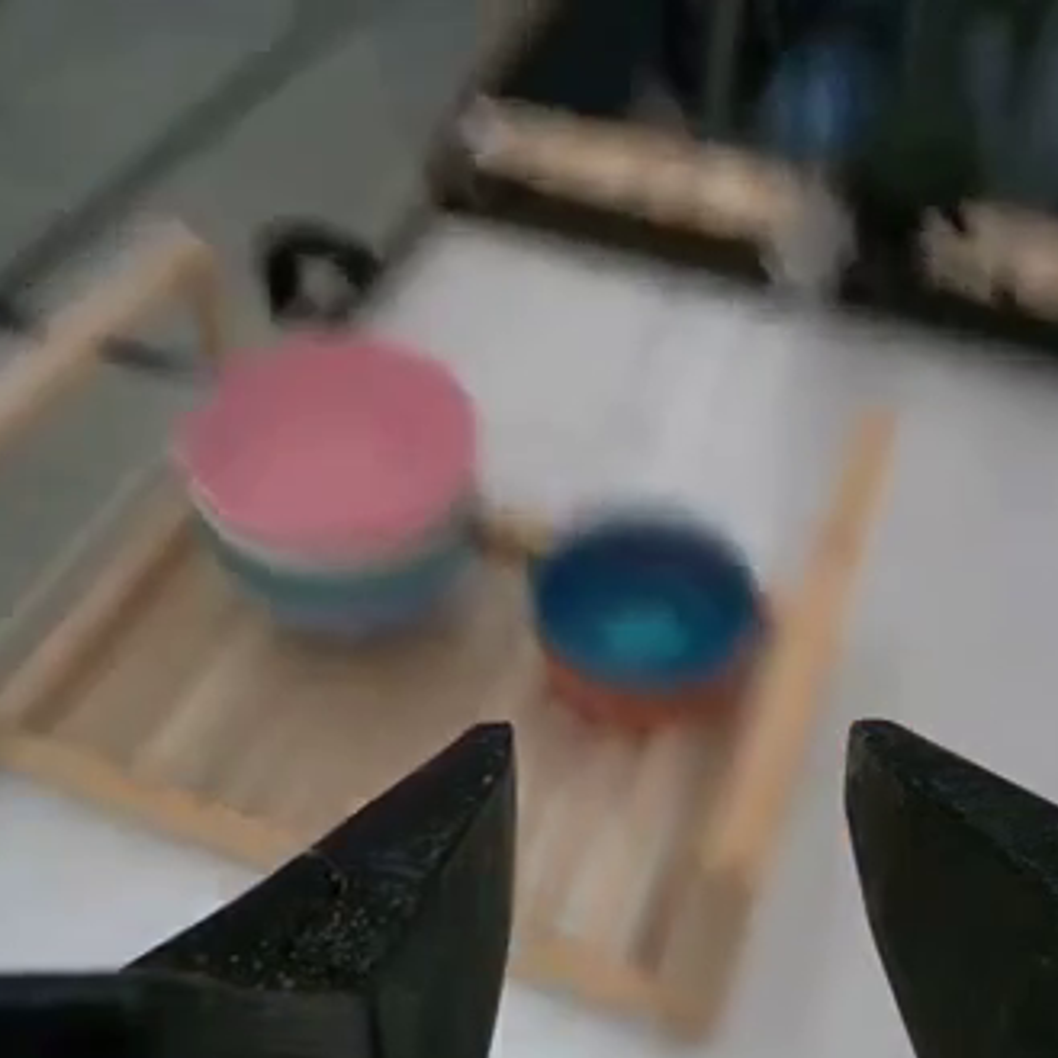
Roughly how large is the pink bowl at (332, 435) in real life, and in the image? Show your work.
Real span ≈ 14.6 cm
Edge pixels: (178, 450), (474, 450)
Span in pixels = 474 - 178 = 296 px
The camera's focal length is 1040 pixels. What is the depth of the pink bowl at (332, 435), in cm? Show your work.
Depth = focal length × real span / span in pixels = 1040 × 14.6 / 296 = 51.3 cm
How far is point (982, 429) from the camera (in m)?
0.748
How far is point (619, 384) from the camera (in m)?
0.763
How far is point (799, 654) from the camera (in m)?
0.396
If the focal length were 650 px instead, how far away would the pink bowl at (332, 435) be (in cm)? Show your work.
Depth = focal length × real span / span in pixels = 650 × 14.6 / 296 = 32.1 cm
